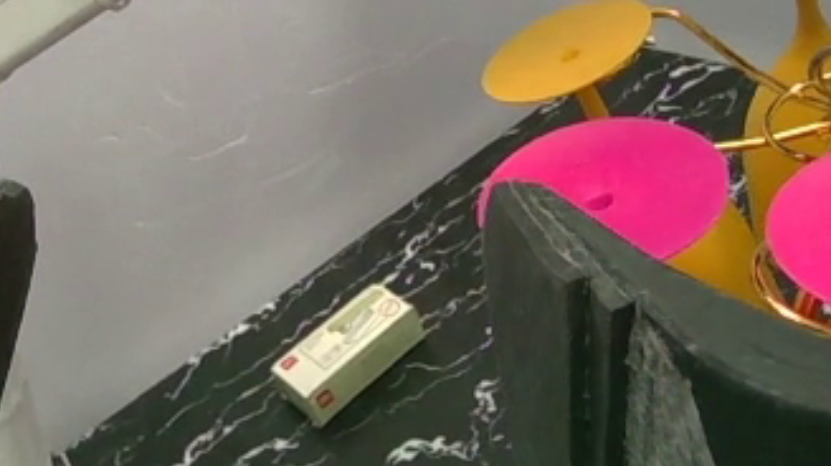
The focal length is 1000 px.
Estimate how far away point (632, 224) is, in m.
0.29
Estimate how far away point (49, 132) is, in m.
0.82
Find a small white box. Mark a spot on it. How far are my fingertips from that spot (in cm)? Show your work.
Where the fingertips would meet: pixel (256, 198), depth ≈ 14.9 cm
Small white box: pixel (373, 330), depth ≈ 77.0 cm
Forward = object depth - fingertip depth = 77.0 - 14.9 = 62.1 cm
Right of the fingertips ≈ 5.7 cm
Down from the fingertips ≈ 17.2 cm
Total distance = sqrt(forward^2 + right^2 + down^2) = sqrt(62.1^2 + 5.7^2 + 17.2^2) = 64.7 cm
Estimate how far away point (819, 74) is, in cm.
32.6
